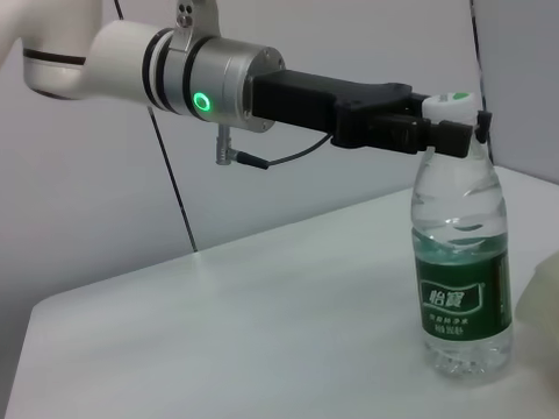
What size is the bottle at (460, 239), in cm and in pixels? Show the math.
Physical size: about 14.8 cm
Edges: (456, 158), (468, 377)
Size in the image = sqrt((468 - 456)^2 + (377 - 158)^2) = 219 px
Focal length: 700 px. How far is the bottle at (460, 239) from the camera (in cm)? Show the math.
Distance = focal length * physical size / size in the image = 700 * 14.8 / 219 = 47.3 cm
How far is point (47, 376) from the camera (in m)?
0.647
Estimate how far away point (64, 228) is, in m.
0.838
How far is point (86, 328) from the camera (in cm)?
73.1
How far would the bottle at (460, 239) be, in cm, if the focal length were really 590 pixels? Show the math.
Distance = focal length * physical size / size in the image = 590 * 14.8 / 219 = 39.9 cm
